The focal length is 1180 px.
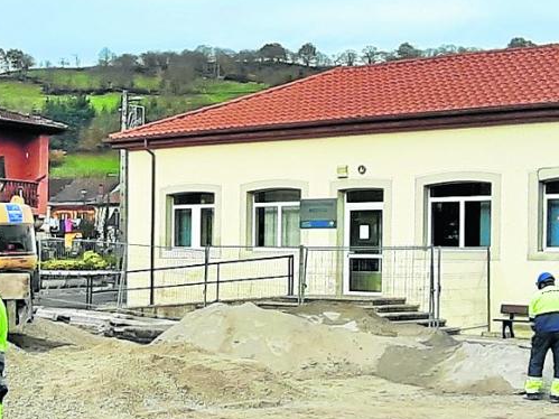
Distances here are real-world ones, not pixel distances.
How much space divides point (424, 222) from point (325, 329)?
6.85 m

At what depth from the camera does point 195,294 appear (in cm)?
2555

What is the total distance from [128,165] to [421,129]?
24.7ft

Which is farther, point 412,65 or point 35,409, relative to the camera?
point 412,65

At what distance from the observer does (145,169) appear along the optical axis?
27.7 metres

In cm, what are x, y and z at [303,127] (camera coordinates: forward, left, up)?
(2532, -47, 172)

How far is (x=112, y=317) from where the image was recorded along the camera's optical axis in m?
22.3

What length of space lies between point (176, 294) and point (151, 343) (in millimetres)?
7268

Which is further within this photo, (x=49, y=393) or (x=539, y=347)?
(x=539, y=347)

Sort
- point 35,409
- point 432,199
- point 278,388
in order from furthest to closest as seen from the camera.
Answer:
point 432,199, point 278,388, point 35,409

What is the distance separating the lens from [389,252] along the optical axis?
24191 millimetres

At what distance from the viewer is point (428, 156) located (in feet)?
79.3

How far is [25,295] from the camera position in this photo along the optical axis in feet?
54.5

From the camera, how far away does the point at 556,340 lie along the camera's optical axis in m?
14.9

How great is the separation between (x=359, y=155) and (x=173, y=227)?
16.4 feet

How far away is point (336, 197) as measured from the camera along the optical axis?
25141 mm

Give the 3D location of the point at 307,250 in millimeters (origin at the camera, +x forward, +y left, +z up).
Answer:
(24225, -556, -833)

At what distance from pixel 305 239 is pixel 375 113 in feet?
10.0

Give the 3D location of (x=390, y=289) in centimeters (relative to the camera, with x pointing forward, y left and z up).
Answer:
(2417, -221, -162)

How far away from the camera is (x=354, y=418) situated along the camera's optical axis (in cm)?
1313

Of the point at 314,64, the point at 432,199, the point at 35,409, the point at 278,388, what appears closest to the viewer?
the point at 35,409

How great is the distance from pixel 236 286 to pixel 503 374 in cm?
1019

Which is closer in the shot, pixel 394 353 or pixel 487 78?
pixel 394 353
